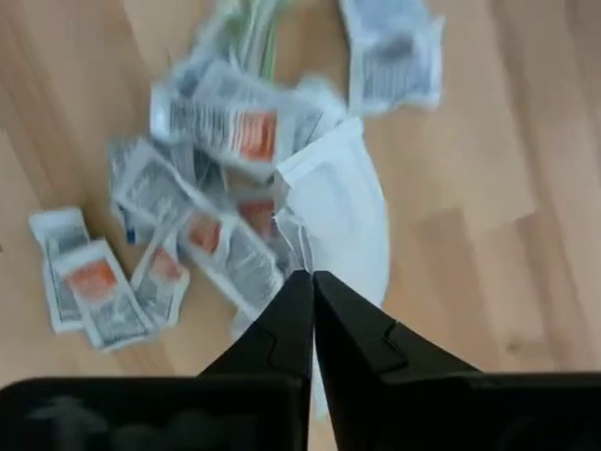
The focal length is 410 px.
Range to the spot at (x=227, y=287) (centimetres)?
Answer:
about 18.8 cm
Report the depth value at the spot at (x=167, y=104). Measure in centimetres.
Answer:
about 17.0 cm
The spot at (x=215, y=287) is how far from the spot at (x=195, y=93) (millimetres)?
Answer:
about 97 mm
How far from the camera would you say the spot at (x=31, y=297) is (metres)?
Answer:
about 0.197 m
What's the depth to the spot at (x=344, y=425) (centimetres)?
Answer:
about 7.8 cm
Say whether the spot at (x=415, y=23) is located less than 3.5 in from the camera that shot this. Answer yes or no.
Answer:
no
